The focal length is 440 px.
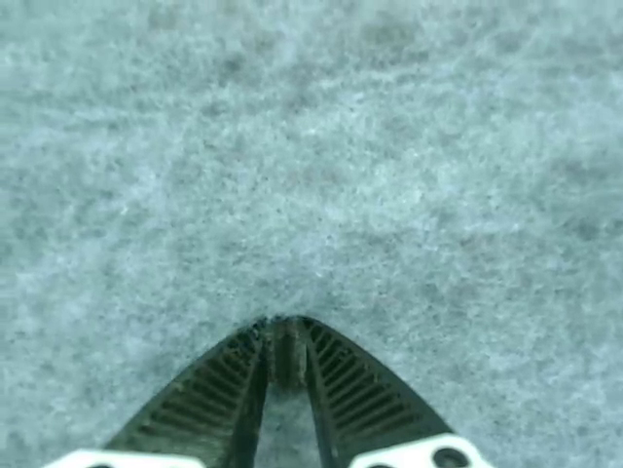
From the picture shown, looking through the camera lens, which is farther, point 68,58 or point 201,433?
point 68,58

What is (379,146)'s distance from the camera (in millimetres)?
116

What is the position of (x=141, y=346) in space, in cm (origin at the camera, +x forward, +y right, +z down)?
(12.3, -5.0, 3.1)

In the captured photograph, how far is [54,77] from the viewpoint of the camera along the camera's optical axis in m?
0.123

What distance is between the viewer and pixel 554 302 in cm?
11.5

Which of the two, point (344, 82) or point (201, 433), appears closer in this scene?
point (201, 433)

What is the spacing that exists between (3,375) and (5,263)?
33mm

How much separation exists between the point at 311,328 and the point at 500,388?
0.054 metres

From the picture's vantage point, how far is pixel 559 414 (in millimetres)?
117

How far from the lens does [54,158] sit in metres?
0.123

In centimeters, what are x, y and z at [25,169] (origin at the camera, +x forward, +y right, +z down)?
(12.4, -8.4, -1.8)

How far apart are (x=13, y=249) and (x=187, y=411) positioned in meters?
0.080

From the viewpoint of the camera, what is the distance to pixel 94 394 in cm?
12.5

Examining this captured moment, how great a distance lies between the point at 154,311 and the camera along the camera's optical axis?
0.400 feet

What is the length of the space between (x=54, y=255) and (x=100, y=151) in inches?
1.27

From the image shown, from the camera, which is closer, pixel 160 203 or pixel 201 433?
pixel 201 433

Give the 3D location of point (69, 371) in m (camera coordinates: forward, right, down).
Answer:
(0.125, -0.072, 0.039)

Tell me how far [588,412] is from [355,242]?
7.6 centimetres

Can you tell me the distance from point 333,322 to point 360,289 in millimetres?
12

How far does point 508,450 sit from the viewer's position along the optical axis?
0.389ft

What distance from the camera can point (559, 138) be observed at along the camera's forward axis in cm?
11.3
